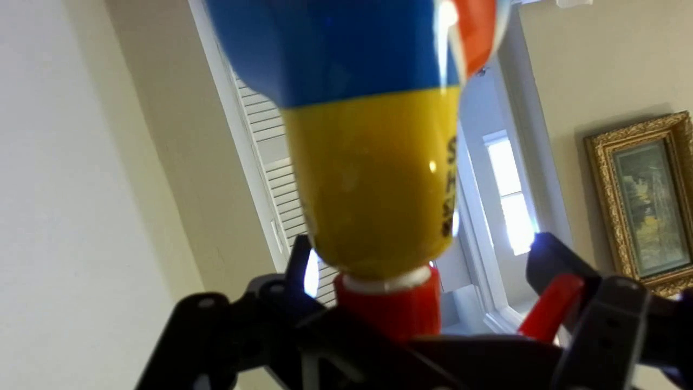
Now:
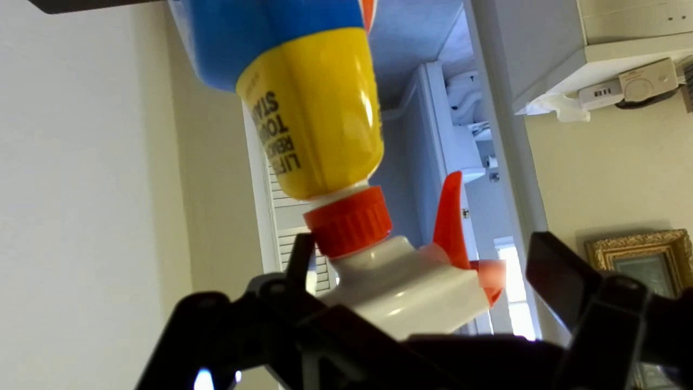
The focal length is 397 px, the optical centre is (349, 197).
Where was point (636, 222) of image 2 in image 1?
[637, 110]
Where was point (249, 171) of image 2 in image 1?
[222, 108]
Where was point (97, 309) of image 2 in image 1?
[93, 288]
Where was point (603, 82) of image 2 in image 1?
out of view
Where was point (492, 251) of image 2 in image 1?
[481, 148]
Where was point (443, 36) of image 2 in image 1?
out of view
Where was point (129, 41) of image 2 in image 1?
out of view
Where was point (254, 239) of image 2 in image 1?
[241, 180]
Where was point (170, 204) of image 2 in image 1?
[144, 158]
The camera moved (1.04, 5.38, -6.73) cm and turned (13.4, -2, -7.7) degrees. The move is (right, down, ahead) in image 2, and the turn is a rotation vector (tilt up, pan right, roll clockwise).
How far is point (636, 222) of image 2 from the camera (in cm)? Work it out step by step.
Same point in image 1: (637, 110)
Lens distortion: small
Without the rotation = (637, 110) rotated by (-13.4, 2, 7.7) degrees = (658, 243)
Parallax in x = 658 - 636 = 22 px
Pixels from centre = 658 - 349 = 309 px
Depth = (focal length · move right - pixels from centre · move ahead) / parallax = (397 · 1.04 - 309 · (-6.73)) / 22 = (412.88 - (-2079.57)) / 22 = 2492.45 / 22 = 113.3 cm
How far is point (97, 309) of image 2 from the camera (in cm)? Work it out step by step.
Same point in image 1: (93, 288)
Lens distortion: small
Without the rotation = (93, 288) rotated by (-13.4, 2, 7.7) degrees = (77, 352)
Parallax in y = 352 - 309 = 43 px
Pixels from centre = 352 - 197 = 155 px
Depth = (focal length · move down - pixels from centre · move ahead) / parallax = (397 · 5.38 - 155 · (-6.73)) / 43 = (2135.86 - (-1043.15)) / 43 = 3179.01 / 43 = 73.9 cm
